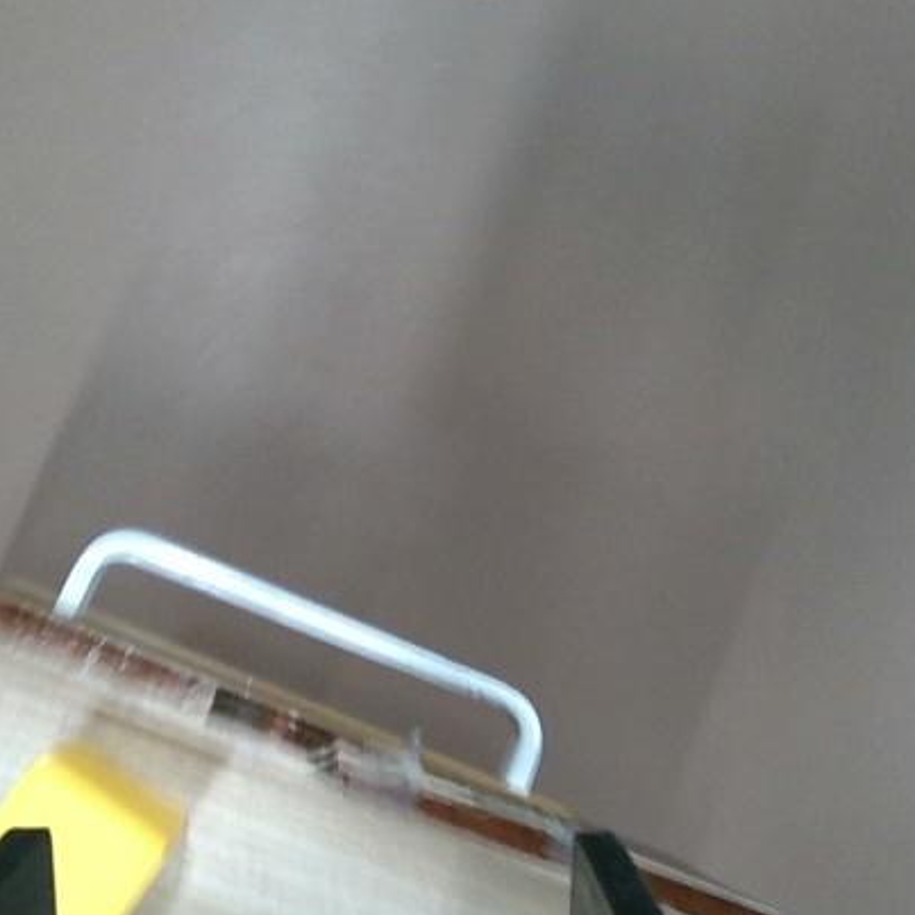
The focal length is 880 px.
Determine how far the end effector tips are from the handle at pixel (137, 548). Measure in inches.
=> Something like 7.4 inches.
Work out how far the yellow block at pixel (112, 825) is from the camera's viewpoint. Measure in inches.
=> I'd estimate 10.5 inches.
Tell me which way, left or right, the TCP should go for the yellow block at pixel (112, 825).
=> Left!
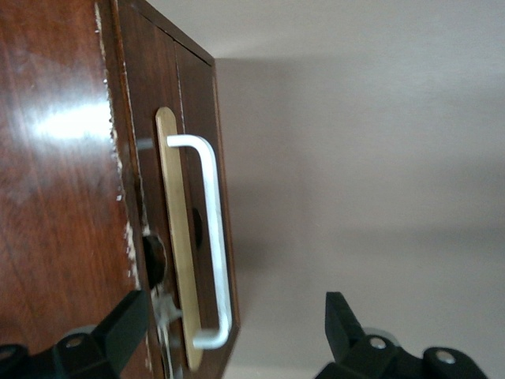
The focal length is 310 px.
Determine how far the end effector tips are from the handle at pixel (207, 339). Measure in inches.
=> Something like 3.6 inches.
